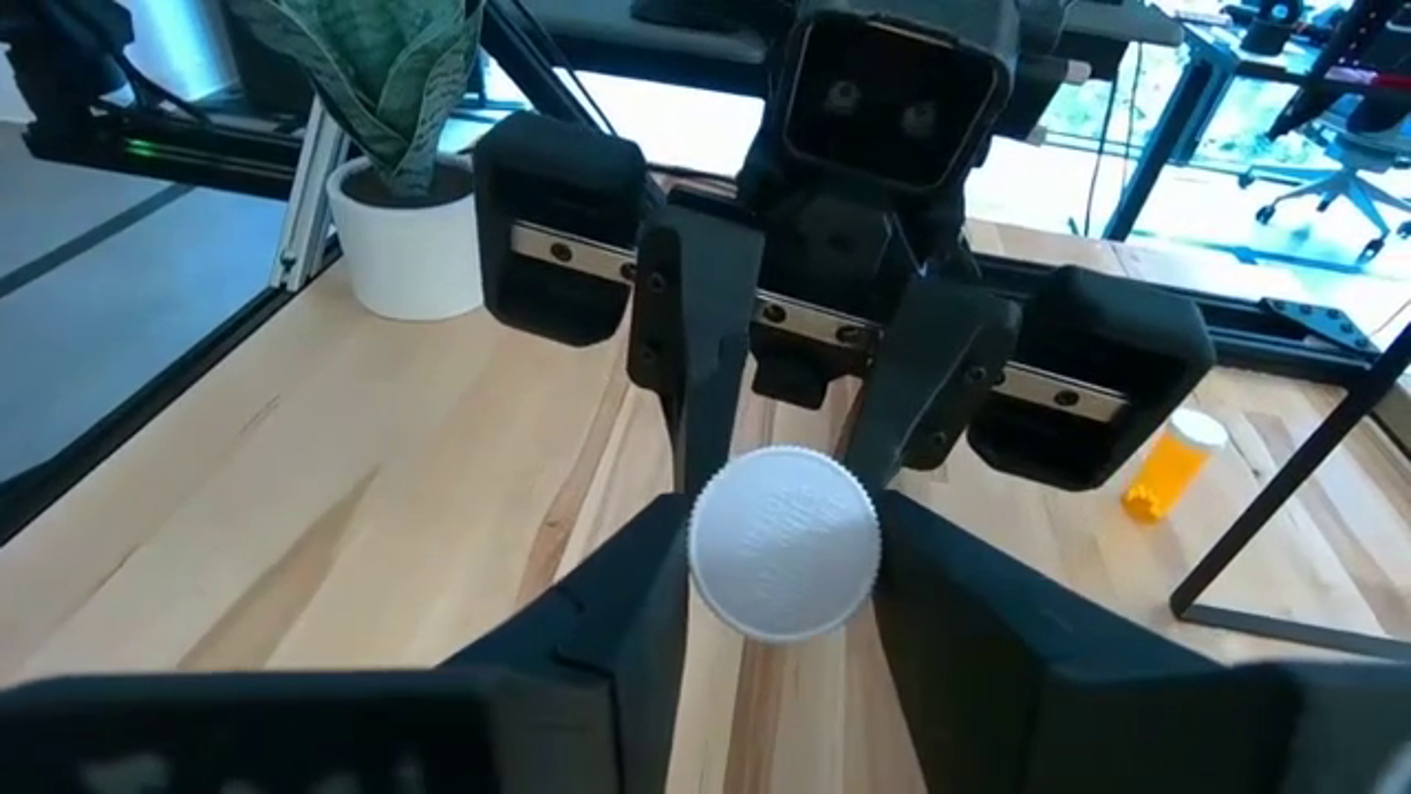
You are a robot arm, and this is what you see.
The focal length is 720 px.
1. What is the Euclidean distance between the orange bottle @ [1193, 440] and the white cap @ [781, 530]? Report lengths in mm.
approx 340mm
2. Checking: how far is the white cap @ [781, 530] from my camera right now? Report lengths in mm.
About 94mm.
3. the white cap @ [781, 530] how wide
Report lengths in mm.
Maybe 25mm.
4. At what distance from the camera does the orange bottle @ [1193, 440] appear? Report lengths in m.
Roughly 0.349m.
